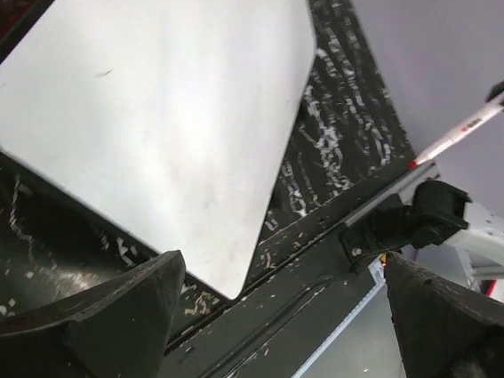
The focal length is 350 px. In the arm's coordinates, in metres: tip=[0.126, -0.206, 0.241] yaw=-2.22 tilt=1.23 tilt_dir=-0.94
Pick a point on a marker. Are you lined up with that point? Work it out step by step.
Marker: at (492, 108)
Where the gripper would land if lowered vertically: (122, 280)
Offset right in the picture ≈ 0.157 m
Offset up in the picture ≈ 0.115 m
Picture right, in the arm's axes = (cos(yaw), sin(yaw)) = (cos(-2.22), sin(-2.22)) = (-0.605, -0.797)
Picture up, in the arm's axes = (-sin(yaw), cos(yaw)) = (0.797, -0.605)
Move = offset right × picture right + offset up × picture up = 0.157 × (-0.605, -0.797) + 0.115 × (0.797, -0.605) = (-0.003, -0.195) m
Target = tip + move = (0.126, -0.206) + (-0.003, -0.195) = (0.123, -0.401) m
Length of the move = √((-0.003)² + (-0.195)²) = 0.195 m
Lined up (within 0.02 m)? 0.195 ≥ 0.02, so no
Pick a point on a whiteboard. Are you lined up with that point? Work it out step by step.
Whiteboard: at (151, 106)
Where the gripper would land if lowered vertically: (122, 280)
Offset right in the picture ≈ -0.033 m, ignoring height (the point only appears right of the landing spot because of the viewpoint)
Offset up in the picture ≈ 0.107 m
Picture right, in the arm's axes = (cos(yaw), sin(yaw)) = (cos(-2.22), sin(-2.22)) = (-0.605, -0.797)
Picture up, in the arm's axes = (-sin(yaw), cos(yaw)) = (0.797, -0.605)
Move = offset right × picture right + offset up × picture up = -0.033 × (-0.605, -0.797) + 0.107 × (0.797, -0.605) = (0.105, -0.038) m
Target = tip + move = (0.126, -0.206) + (0.105, -0.038) = (0.231, -0.244) m
Length of the move = √(0.105² + (-0.038)²) = 0.112 m
Lined up (within 0.02 m)? 0.112 ≥ 0.02, so no
